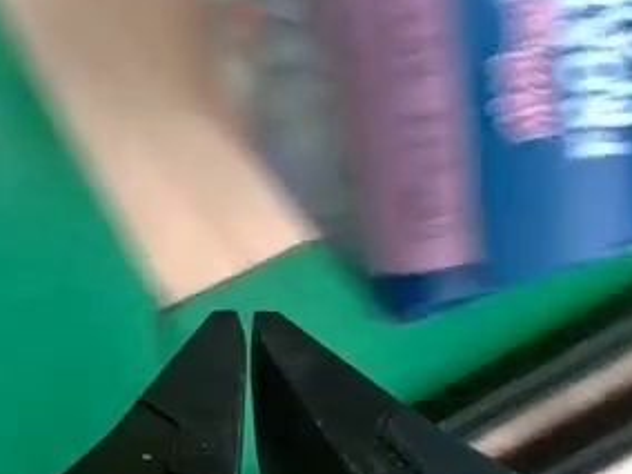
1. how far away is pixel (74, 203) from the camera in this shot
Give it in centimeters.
Approx. 25.0 centimeters
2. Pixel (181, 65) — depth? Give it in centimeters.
Approx. 20.4 centimeters
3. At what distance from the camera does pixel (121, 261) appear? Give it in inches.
Approx. 10.4 inches
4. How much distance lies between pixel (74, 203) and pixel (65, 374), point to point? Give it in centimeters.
Approx. 7.0 centimeters
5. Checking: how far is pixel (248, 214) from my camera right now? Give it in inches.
Approx. 8.9 inches
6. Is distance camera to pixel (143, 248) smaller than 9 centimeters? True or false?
False
